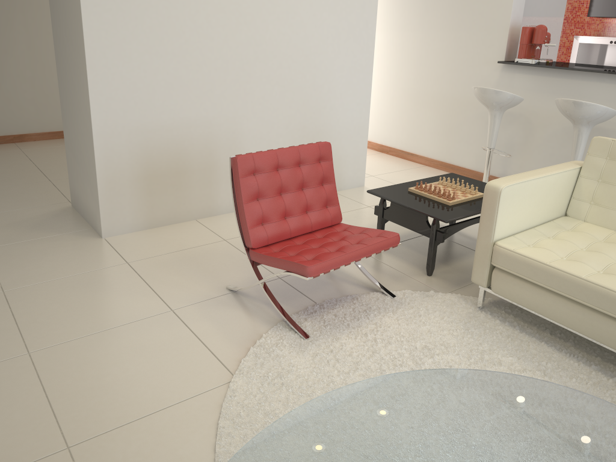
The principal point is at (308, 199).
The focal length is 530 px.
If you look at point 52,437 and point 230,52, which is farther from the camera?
point 230,52

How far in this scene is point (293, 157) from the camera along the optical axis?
3028mm

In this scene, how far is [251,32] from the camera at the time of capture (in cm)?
399

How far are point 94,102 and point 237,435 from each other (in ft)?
7.79

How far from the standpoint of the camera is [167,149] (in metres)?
3.85

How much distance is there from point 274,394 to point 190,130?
2.26 metres

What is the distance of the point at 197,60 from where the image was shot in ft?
12.5

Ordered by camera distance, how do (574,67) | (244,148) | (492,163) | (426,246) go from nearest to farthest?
(426,246)
(244,148)
(574,67)
(492,163)

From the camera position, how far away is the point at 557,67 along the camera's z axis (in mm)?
4543

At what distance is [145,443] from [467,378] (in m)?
1.19

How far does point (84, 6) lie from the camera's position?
327cm

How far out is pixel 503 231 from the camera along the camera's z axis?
9.30ft

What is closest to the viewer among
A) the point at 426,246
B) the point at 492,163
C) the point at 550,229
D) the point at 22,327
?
the point at 22,327

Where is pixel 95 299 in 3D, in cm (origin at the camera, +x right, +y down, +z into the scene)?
(-117, 55, 294)

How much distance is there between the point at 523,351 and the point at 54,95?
5.99 meters

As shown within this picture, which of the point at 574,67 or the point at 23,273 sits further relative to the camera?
the point at 574,67

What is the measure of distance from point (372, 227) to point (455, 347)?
162 cm

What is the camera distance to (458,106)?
18.2ft

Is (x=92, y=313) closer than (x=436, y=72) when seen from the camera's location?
Yes

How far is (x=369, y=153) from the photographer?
21.3 feet

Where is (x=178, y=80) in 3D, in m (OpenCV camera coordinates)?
(-0.91, -0.84, 3.76)

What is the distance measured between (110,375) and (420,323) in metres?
1.54

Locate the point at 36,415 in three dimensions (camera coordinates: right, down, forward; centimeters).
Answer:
(-106, 84, 208)
